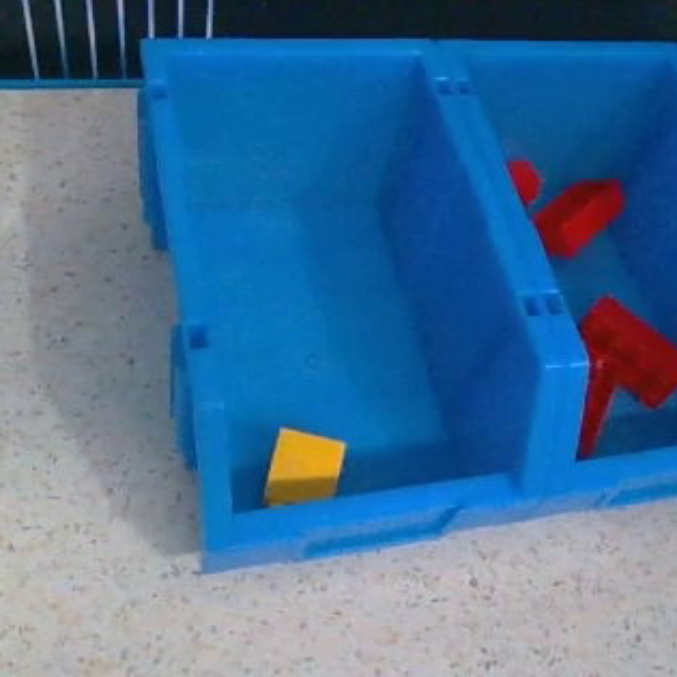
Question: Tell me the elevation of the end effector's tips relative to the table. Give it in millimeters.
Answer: 289 mm

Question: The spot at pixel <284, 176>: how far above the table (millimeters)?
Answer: 32 mm

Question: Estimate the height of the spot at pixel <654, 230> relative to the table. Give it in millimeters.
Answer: 39 mm

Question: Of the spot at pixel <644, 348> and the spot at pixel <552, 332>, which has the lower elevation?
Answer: The spot at pixel <644, 348>

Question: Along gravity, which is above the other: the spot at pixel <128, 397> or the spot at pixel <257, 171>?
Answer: The spot at pixel <257, 171>

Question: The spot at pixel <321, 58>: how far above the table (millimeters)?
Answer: 110 mm

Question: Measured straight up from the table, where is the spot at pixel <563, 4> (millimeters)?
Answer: 50 mm

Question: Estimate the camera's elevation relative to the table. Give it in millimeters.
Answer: 384 mm

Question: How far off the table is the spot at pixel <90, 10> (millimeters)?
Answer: 37 mm

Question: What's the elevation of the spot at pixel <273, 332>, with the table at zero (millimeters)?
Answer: 0 mm

